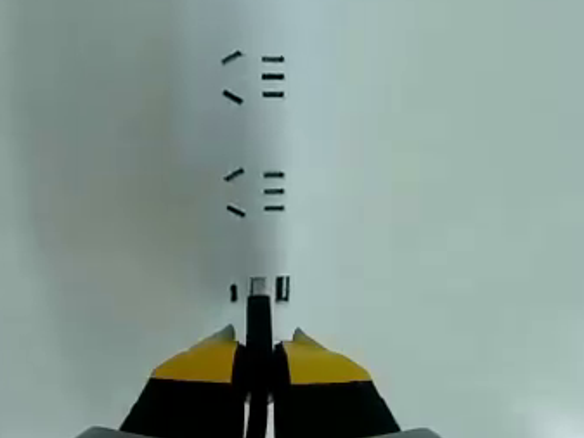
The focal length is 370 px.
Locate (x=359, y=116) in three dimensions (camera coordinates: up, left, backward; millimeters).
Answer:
(37, -26, -131)

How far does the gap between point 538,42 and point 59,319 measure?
263mm

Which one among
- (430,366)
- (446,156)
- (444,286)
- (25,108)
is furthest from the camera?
(430,366)

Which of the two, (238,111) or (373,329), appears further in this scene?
(373,329)

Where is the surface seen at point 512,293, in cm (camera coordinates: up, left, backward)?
(-4.8, -12.8, -18.3)

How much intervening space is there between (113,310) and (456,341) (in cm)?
17.7

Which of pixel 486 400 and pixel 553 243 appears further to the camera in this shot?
pixel 486 400

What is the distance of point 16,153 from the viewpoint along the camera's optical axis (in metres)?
0.11

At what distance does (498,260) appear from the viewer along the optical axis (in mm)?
171

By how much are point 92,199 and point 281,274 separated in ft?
0.26

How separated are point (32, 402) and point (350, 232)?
0.20m

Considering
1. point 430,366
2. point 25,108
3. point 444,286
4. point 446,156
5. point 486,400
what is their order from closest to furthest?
point 25,108
point 446,156
point 444,286
point 430,366
point 486,400

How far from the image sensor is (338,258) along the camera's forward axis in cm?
15.1

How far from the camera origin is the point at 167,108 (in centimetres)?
11.8

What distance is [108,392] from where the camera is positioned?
0.524 feet

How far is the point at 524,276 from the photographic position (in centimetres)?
18.1

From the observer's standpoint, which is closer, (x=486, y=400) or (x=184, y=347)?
(x=184, y=347)

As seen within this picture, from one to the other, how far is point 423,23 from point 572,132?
0.376ft

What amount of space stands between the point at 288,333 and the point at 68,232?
10.2 centimetres

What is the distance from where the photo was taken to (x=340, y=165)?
13.6 cm

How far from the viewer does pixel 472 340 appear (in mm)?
189

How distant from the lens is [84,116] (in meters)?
0.11

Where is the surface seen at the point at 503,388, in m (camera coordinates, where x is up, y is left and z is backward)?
(-0.133, -0.159, -0.222)
